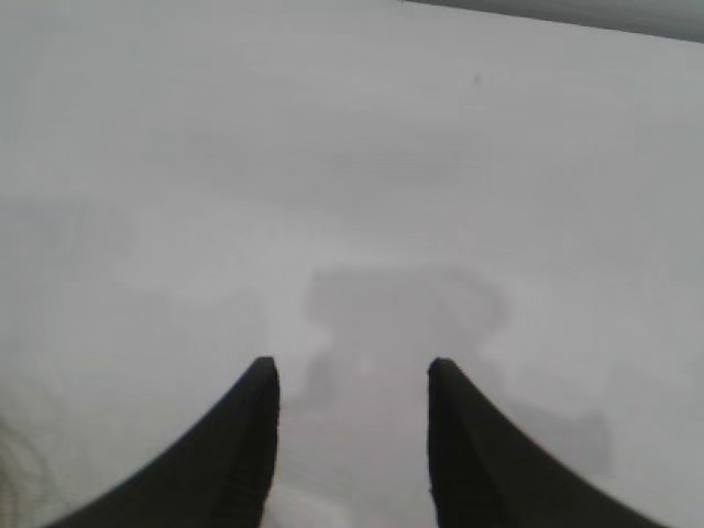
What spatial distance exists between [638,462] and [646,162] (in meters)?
0.15

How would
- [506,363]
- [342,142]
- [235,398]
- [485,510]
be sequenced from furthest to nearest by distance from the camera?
[342,142]
[506,363]
[235,398]
[485,510]

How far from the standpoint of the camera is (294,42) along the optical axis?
0.33 meters

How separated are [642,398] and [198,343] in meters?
0.22

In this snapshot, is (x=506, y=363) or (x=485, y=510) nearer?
(x=485, y=510)

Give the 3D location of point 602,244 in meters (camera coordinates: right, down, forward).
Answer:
(0.122, -0.004, 0.282)

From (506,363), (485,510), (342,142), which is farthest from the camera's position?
(342,142)

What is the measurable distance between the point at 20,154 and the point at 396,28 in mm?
229

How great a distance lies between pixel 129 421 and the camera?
0.28 m

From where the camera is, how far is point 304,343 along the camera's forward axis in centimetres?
28.5

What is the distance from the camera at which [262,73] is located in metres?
0.33

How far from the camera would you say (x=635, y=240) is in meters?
0.28

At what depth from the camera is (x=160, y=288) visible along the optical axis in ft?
0.98

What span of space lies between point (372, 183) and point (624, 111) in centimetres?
13.7

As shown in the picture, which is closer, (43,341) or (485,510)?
(485,510)

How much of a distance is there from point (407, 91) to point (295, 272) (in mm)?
118

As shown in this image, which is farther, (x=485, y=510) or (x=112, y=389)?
(x=112, y=389)

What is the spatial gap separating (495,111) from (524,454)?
9.88 inches

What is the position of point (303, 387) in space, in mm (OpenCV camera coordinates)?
(-26, 67, 280)

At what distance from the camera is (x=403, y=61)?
1.050 feet

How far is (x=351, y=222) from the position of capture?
298mm

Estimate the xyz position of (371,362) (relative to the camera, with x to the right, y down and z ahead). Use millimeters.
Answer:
(8, 55, 280)

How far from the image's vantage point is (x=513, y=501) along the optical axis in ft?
0.23
